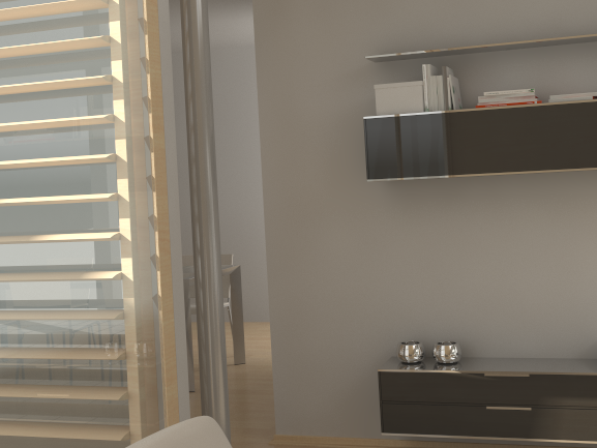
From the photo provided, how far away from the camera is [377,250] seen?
468 centimetres

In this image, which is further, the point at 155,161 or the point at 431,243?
the point at 431,243

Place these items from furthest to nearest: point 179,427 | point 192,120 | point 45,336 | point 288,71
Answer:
point 288,71 > point 192,120 > point 45,336 > point 179,427

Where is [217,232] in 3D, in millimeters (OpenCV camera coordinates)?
(-353, 35, 4019)

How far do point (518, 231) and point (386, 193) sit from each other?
68 cm

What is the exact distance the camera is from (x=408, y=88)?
429cm

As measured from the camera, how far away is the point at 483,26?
443 cm

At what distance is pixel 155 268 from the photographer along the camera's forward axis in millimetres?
3599

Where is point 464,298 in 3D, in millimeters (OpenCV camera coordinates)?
(814, 364, 4555)

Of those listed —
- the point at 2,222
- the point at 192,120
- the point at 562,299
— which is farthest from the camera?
the point at 562,299

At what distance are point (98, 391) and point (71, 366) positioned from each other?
19 cm

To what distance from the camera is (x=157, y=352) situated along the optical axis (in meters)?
3.60

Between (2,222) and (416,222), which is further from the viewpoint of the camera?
(416,222)

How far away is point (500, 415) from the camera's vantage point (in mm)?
4239

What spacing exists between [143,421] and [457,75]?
88.3 inches

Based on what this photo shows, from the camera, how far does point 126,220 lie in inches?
134

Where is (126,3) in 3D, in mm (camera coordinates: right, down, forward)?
(-652, -836, 3432)

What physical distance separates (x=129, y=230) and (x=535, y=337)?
2114mm

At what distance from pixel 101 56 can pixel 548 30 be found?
87.1 inches

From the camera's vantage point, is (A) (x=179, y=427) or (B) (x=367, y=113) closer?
(A) (x=179, y=427)

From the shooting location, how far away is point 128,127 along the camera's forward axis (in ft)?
11.2

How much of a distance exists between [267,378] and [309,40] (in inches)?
107

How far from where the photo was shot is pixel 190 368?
619cm
